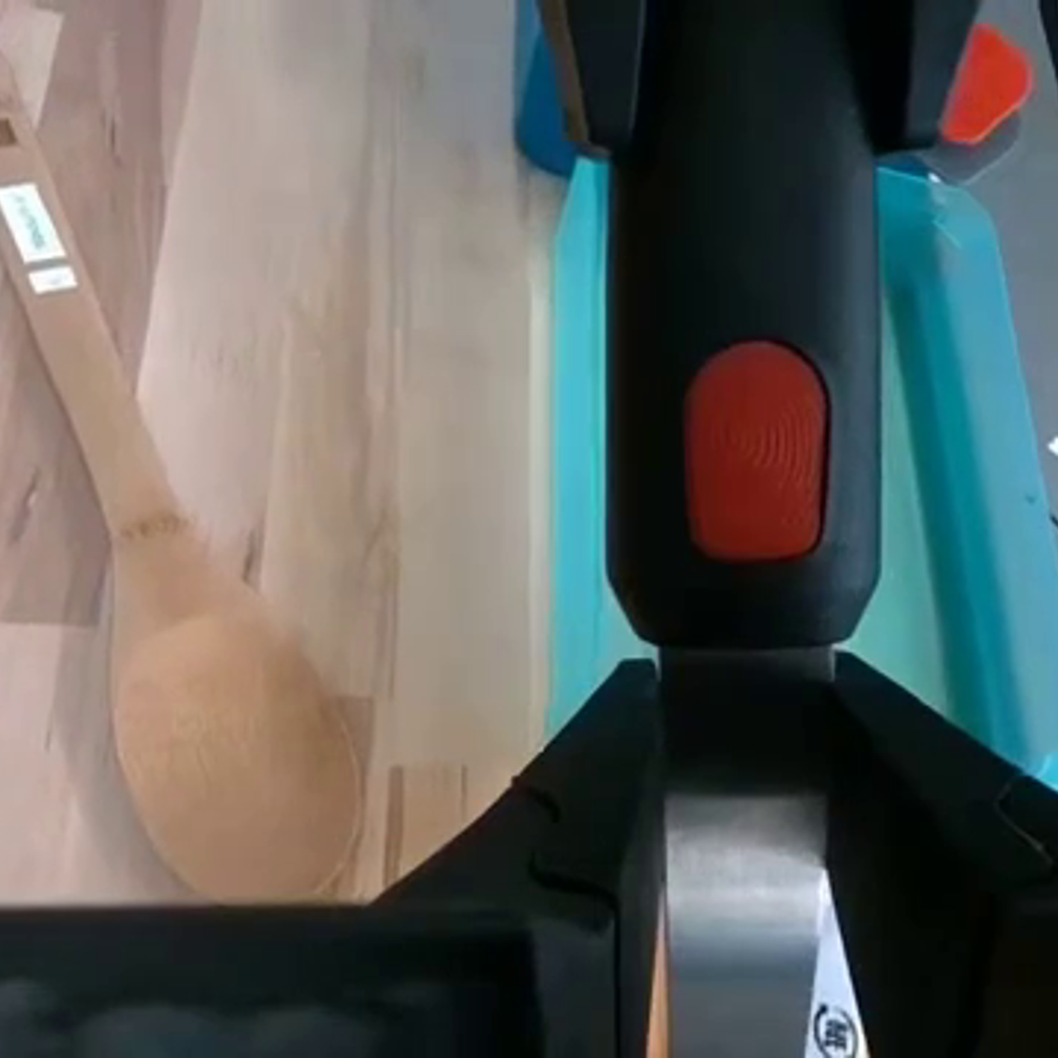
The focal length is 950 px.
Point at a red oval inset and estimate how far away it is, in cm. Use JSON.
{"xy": [756, 456], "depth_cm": 8.7}
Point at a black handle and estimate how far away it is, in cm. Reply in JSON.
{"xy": [742, 265], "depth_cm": 8.6}
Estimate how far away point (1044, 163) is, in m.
2.022
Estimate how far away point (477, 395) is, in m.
0.364
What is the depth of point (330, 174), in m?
0.372
